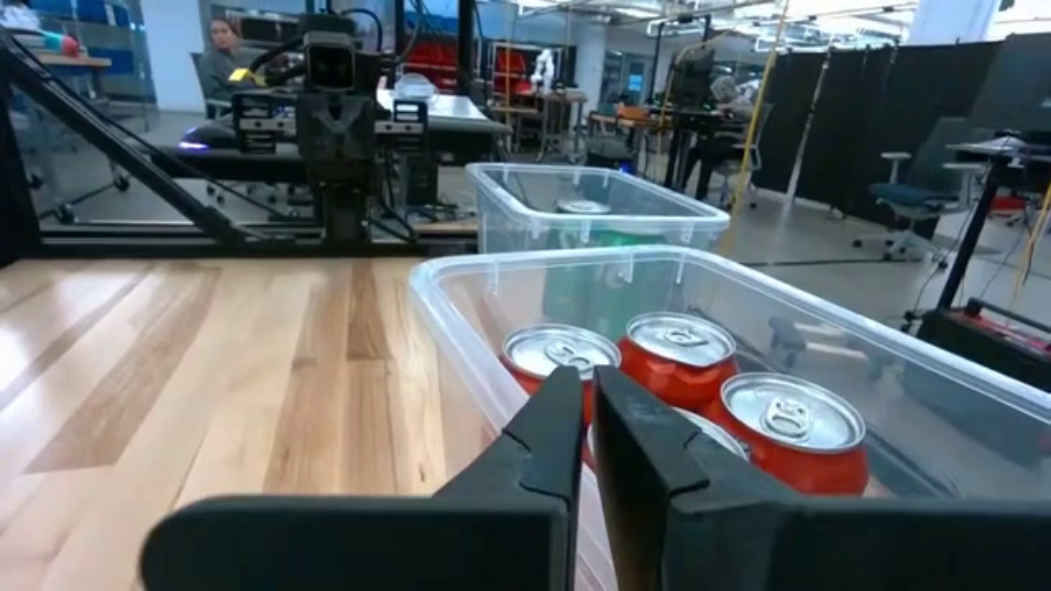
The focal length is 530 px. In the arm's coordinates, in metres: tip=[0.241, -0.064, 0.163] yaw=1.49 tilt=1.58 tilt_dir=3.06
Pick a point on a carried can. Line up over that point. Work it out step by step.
Carried can: at (546, 347)
Spot straight below the gripper: below the image
Offset right in the image ~ 0.000 m
Offset up in the image ~ 0.123 m
Image right, in the arm's axes = (cos(yaw), sin(yaw)) = (cos(1.49), sin(1.49)) = (0.081, 0.997)
Image up, in the arm's axes = (-sin(yaw), cos(yaw)) = (-0.997, 0.081)
Move = offset right * image right + offset up * image up = 0.000 * (0.081, 0.997) + 0.123 * (-0.997, 0.081) = (-0.123, 0.010) m
Goal = tip + move = (0.241, -0.064) + (-0.123, 0.010) = (0.118, -0.054) m
Distance to move = sqrt((-0.123)**2 + 0.010**2) = 0.123 m
Lined up already (within 0.02 m)? 0.123 >= 0.02, so no
